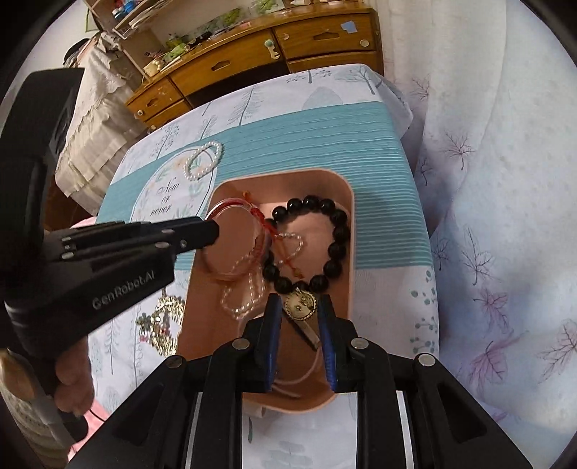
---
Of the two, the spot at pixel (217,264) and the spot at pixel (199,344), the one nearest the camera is the spot at pixel (199,344).
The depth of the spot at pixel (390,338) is 15 centimeters.
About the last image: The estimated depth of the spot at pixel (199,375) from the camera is 7 centimeters.
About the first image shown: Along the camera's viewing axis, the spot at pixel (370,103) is 25 centimeters out.
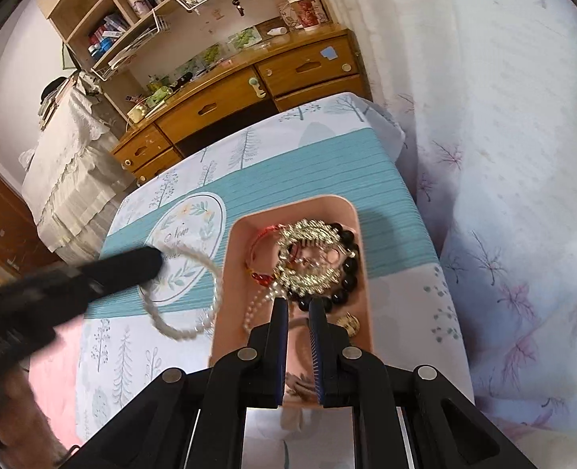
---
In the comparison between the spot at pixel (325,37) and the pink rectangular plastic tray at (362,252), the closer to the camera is the pink rectangular plastic tray at (362,252).
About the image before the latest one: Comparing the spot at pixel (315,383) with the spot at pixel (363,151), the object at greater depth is the spot at pixel (363,151).
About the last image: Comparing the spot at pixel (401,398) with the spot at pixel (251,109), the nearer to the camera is the spot at pixel (401,398).
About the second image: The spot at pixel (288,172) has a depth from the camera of 34 centimeters.
